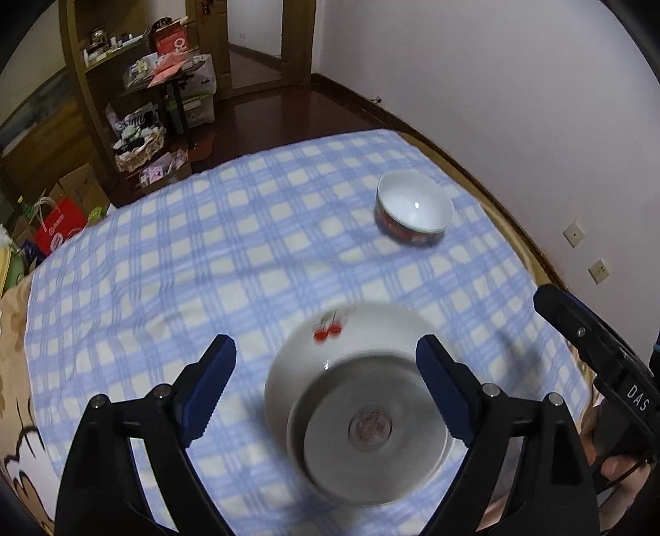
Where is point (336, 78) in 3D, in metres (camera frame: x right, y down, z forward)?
(0.070, -1.419, 1.511)

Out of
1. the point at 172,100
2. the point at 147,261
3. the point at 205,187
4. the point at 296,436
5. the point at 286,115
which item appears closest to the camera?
the point at 296,436

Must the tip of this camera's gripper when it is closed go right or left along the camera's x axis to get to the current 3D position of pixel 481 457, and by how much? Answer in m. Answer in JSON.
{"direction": "right", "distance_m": 0.037}

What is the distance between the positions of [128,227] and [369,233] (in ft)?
1.228

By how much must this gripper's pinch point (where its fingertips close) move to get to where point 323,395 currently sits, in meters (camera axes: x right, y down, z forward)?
(-0.002, 0.057, 0.038)

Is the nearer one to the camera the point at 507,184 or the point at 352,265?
the point at 352,265

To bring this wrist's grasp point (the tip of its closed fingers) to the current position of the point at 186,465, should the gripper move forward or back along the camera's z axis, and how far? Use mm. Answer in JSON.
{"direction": "back", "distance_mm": 93}

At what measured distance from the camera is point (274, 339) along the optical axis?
0.843ft

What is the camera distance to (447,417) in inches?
2.75

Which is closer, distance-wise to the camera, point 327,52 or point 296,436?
point 296,436

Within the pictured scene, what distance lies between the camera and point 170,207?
340 mm

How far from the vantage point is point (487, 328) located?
278mm

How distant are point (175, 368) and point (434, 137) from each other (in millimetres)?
1416

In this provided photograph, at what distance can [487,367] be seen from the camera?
0.251 m

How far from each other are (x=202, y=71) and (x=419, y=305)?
57.48 inches

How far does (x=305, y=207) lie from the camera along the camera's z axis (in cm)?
35.3

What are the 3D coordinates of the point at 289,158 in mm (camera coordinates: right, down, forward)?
(-64, -185, 401)

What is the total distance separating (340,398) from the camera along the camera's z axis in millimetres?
176

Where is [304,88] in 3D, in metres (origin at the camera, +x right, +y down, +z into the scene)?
(-0.181, -1.447, 1.676)

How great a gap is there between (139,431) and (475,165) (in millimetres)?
1341

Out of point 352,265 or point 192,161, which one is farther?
point 192,161

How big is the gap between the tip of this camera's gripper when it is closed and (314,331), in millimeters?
106

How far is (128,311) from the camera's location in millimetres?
249

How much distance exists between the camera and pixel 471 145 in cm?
96.7

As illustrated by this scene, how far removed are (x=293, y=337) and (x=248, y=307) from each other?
72mm

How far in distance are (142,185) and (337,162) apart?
3.044ft

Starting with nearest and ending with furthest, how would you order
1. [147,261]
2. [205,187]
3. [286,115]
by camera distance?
1. [147,261]
2. [205,187]
3. [286,115]
